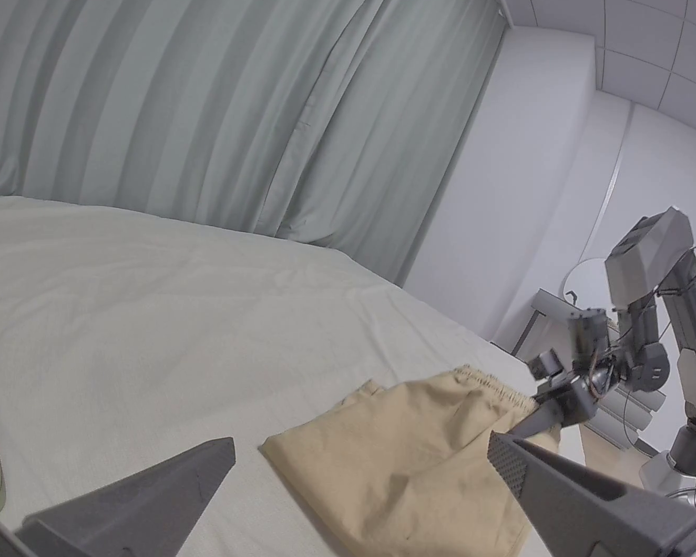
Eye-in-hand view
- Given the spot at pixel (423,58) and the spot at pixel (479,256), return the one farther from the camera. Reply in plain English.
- Of the two, the spot at pixel (423,58) and the spot at pixel (479,256), the farther is the spot at pixel (479,256).
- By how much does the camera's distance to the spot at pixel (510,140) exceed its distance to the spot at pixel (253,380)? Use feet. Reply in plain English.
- The spot at pixel (510,140) is farther from the camera than the spot at pixel (253,380) by 4.8 feet.
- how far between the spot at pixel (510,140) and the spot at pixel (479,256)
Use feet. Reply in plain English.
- A string stretched from the spot at pixel (510,140) to the spot at pixel (479,256) would measure 3.1 feet.
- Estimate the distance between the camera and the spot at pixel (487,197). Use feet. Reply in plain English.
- From the viewpoint of this photo, the spot at pixel (487,197) is 6.2 feet away.
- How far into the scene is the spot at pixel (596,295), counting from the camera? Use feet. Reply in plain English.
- The spot at pixel (596,295) has a depth from the camera of 6.1 feet.
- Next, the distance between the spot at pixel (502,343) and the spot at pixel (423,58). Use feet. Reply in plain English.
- Straight-line distance, the spot at pixel (502,343) to the spot at pixel (423,58): 7.7 feet.
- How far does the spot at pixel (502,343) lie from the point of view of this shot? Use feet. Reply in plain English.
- From the viewpoint of this photo, the spot at pixel (502,343) is 7.4 feet away.
